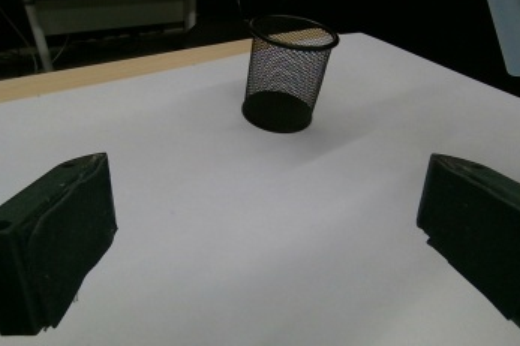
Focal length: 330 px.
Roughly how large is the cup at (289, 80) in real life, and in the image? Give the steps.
Physical span ≈ 12.9 cm
Edges: (284, 133), (296, 16)
Span in pixels = √((296 - 284)² + (133 - 16)²) = 118 px
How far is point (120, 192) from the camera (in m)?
0.270
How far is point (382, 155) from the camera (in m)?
0.348
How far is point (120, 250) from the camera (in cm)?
22.8
